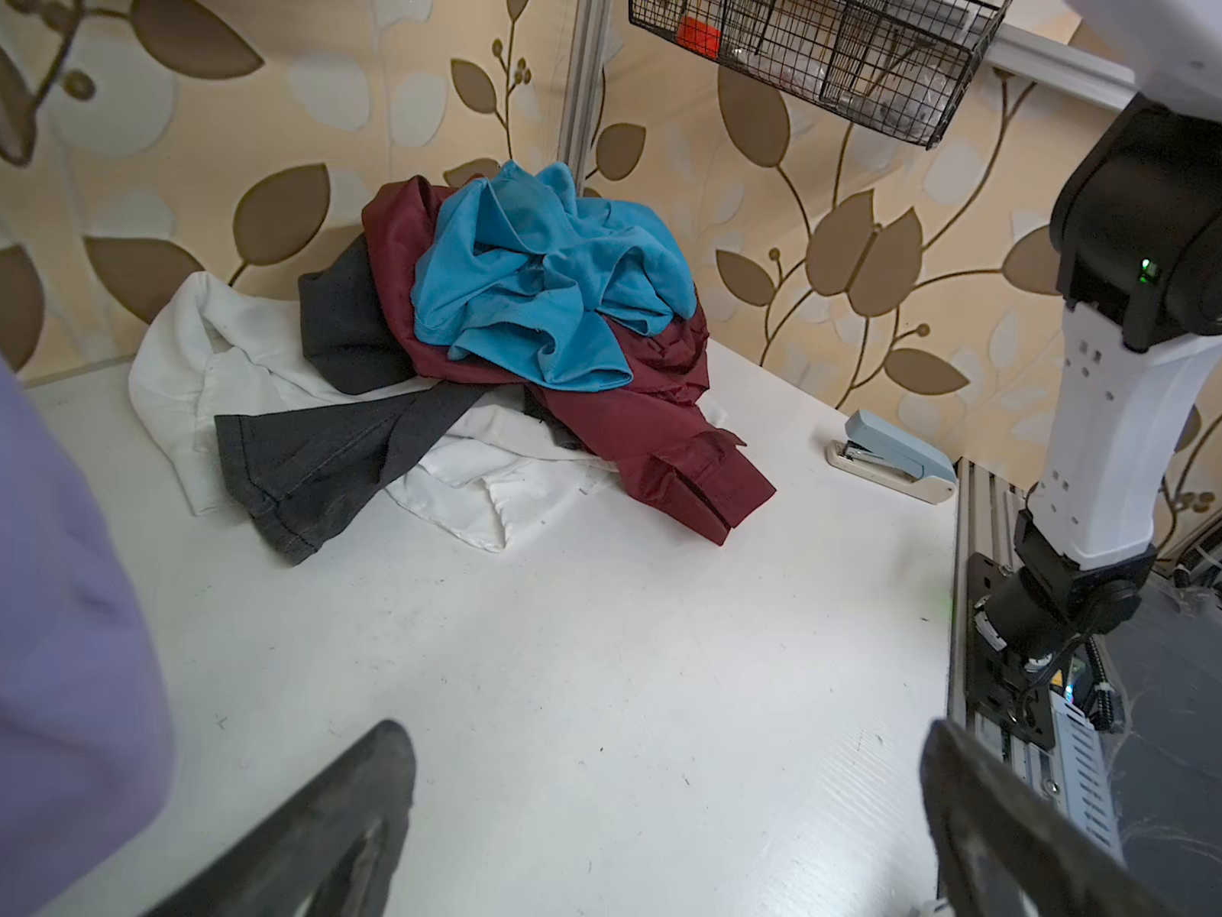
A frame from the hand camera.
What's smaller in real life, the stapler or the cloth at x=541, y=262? The stapler.
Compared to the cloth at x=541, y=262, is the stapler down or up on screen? Down.
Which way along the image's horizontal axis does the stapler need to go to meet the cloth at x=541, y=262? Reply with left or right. Left.
